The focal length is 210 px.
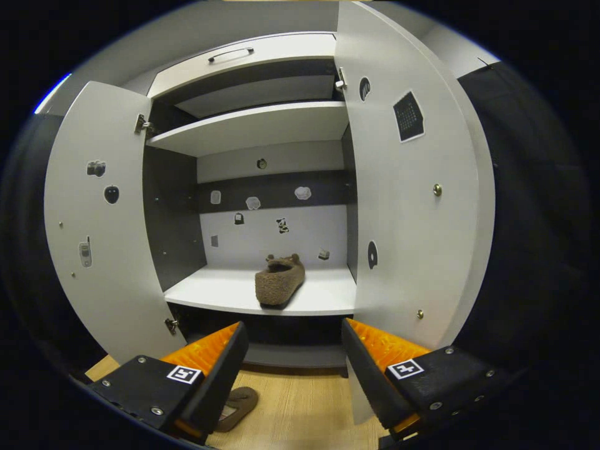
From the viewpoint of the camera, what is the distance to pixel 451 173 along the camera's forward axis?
0.089 meters

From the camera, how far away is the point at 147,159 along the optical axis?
394mm

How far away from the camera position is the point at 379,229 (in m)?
0.235

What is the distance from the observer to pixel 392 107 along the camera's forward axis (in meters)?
0.141

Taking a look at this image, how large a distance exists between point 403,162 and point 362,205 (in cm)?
16.4

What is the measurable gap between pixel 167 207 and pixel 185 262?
218mm

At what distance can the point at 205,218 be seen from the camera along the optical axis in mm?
668

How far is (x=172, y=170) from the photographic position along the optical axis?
50.9cm

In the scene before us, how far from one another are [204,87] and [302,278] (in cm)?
66.5

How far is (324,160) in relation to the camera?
0.611 m

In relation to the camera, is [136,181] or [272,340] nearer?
[136,181]

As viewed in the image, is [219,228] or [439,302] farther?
[219,228]

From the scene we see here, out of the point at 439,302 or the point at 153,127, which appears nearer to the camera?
the point at 439,302

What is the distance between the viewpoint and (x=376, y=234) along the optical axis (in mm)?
246

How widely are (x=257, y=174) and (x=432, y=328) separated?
642mm

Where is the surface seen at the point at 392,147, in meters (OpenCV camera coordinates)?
(0.091, -0.086, 0.168)

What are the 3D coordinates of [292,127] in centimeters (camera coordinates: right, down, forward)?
(-1.7, -29.0, 46.4)

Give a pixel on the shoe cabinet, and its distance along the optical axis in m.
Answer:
[257, 128], 0.449 m
